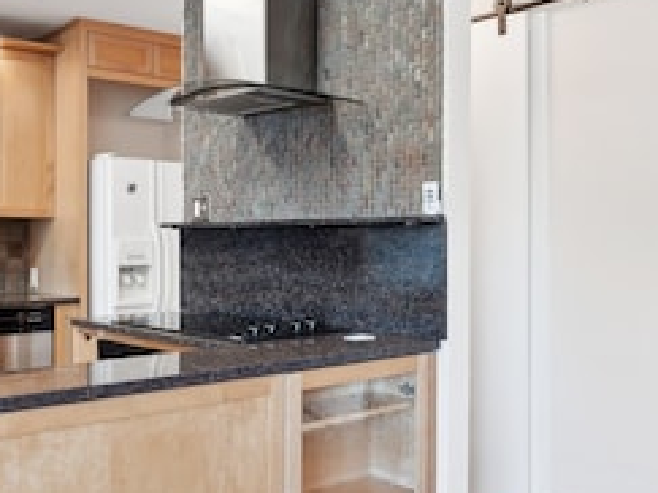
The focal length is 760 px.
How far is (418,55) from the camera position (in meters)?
2.74

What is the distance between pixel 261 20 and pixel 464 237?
3.47 ft

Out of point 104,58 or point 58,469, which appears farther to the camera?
point 104,58

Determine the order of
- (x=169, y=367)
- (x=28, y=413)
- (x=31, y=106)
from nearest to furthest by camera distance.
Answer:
(x=28, y=413), (x=169, y=367), (x=31, y=106)

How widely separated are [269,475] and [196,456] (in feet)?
0.91

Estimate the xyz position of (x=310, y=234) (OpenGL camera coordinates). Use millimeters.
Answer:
(-99, 49, -3103)

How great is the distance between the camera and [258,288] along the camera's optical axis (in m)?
3.33

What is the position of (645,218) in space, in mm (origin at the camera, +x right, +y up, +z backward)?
(1155, 112, -3353)

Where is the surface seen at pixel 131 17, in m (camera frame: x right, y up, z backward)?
(-1.17, 1.36, -4.35)

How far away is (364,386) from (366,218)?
585mm

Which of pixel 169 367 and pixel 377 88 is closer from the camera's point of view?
pixel 169 367

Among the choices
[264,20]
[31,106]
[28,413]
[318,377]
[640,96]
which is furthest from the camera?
[31,106]

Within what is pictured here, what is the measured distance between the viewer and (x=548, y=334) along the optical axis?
11.7ft

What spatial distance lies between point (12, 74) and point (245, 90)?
7.38 ft

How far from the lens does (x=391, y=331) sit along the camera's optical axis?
277 centimetres

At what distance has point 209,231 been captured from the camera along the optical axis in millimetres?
3534

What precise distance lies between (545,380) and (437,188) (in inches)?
51.3

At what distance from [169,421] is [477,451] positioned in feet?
7.32

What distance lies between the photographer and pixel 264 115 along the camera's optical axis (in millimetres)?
3231

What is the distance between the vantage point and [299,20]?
2.96 meters

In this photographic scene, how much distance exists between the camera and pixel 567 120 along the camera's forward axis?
139 inches

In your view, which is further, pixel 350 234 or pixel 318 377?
pixel 350 234

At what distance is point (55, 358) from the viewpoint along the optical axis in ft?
14.2
